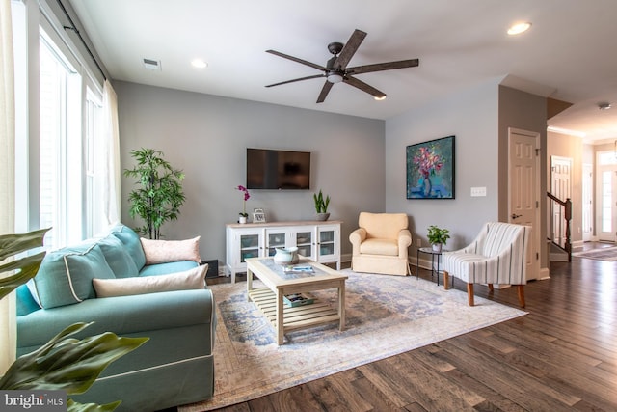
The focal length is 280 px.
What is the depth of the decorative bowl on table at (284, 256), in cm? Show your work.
Edges: (273, 255), (298, 255)
Actual size ≈ 25.5 cm
Apparent size = 298 − 273 = 25 px
Depth = focal length × actual size / apparent size = 280 × 25.5 / 25 = 285.6 cm
